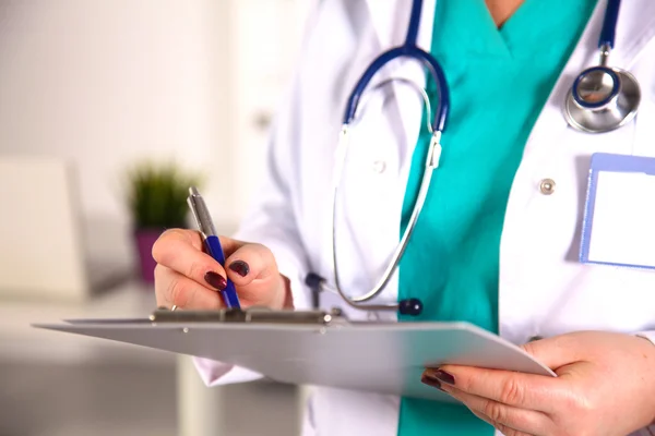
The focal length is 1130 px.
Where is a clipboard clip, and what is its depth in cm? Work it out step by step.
Position in the image: (252, 316)
Opposite edges: (150, 316), (344, 316)
Span in the image = 344 − 150 = 194 px
Actual span ≈ 10.4 cm
Depth = focal length × actual span ÷ span in the image = 1130 × 10.4 ÷ 194 = 60.6 cm
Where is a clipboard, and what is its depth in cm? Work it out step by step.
Position in the image: (317, 347)
Opposite edges: (33, 325), (552, 373)
Span in the image = √((552 − 33)² + (373 − 325)²) = 521 px
Actual span ≈ 29.2 cm
Depth = focal length × actual span ÷ span in the image = 1130 × 29.2 ÷ 521 = 63.3 cm
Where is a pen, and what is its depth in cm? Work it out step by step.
Position in the image: (212, 243)
Opposite edges: (191, 186), (236, 307)
Span in the image = √((236 − 191)² + (307 − 186)²) = 129 px
Actual span ≈ 8.6 cm
Depth = focal length × actual span ÷ span in the image = 1130 × 8.6 ÷ 129 = 75.3 cm
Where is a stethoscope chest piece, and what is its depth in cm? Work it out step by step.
Position in the image: (602, 99)
Opposite edges: (566, 117), (638, 83)
Span in the image = √((638 − 566)² + (117 − 83)²) = 80 px
Actual span ≈ 5.3 cm
Depth = focal length × actual span ÷ span in the image = 1130 × 5.3 ÷ 80 = 74.9 cm
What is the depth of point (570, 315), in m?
0.744
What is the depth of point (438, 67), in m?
0.816
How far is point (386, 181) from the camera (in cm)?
81.4
